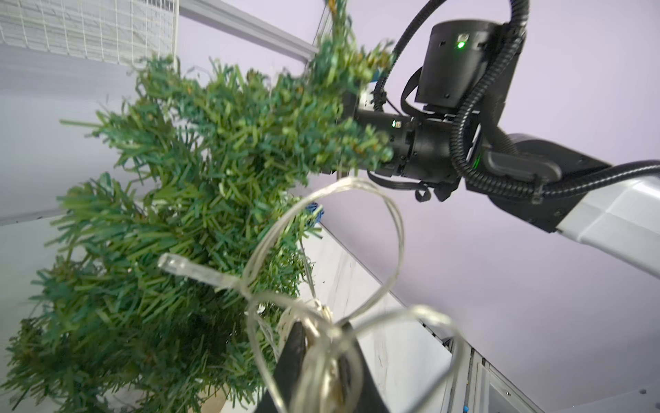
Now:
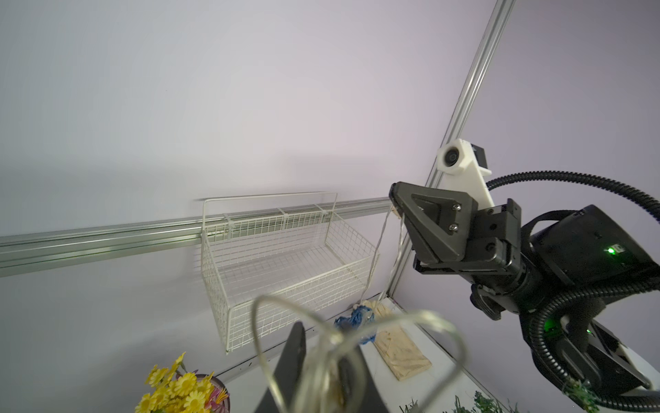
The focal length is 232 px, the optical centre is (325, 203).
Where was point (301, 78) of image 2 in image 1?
out of view
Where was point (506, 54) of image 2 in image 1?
out of view
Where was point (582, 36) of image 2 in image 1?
out of view
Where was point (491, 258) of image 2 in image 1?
moved
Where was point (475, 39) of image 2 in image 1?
out of view
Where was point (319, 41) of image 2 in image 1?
out of view
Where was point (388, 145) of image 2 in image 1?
out of view
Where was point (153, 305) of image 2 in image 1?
out of view
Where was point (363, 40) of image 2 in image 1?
out of view
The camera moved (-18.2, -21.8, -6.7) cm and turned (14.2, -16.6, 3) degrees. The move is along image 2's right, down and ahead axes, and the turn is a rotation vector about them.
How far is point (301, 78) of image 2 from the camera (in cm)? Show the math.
In image 1: out of view, so can't triangulate
Depth by eye ≈ 35.8 cm
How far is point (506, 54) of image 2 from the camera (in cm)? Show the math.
In image 1: out of view, so can't triangulate
Depth by eye ≈ 60.7 cm
